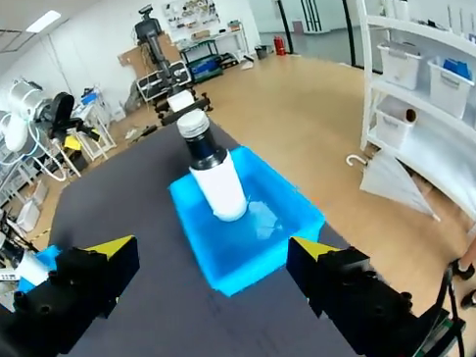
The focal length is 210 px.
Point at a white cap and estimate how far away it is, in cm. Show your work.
Position in the image: (192, 124)
Edges: (179, 131), (207, 117)
Span in pixels = √((207 − 179)² + (131 − 117)²) = 31 px
Physical span ≈ 4.2 cm
Distance from the camera = focal length × physical span / span in pixels = 210 × 4.2 / 31 = 28.5 cm
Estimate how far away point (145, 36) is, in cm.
196.8
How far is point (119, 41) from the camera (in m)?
3.171
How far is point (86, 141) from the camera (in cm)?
255.9
